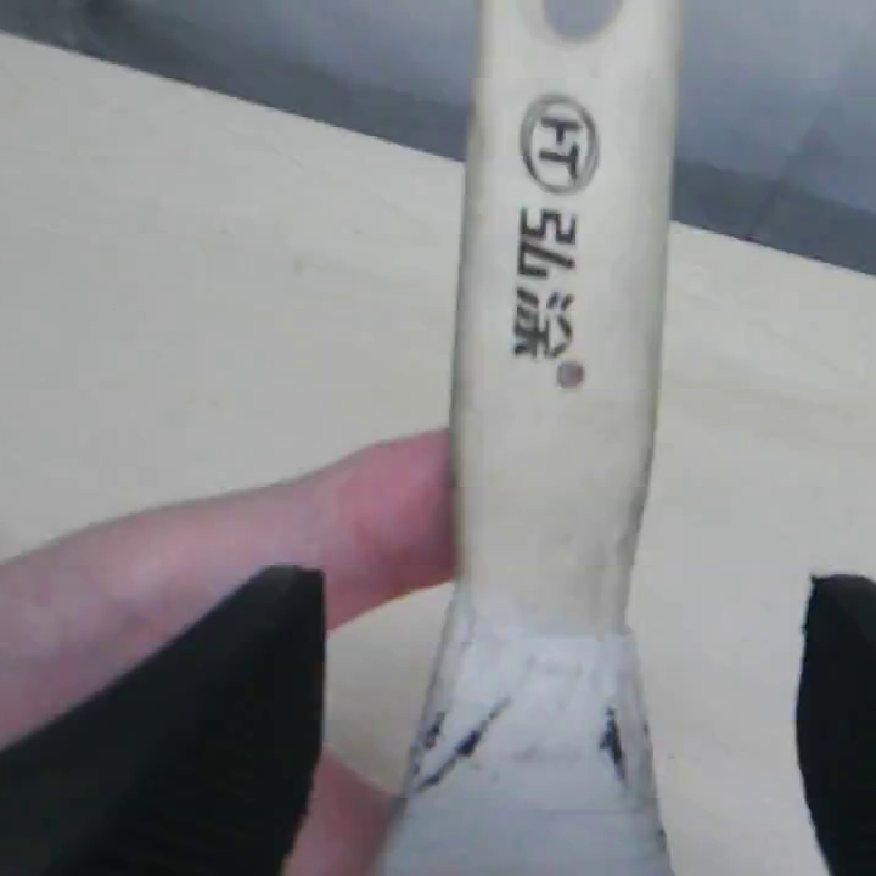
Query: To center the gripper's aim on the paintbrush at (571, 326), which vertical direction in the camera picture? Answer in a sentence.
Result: That's a move up.
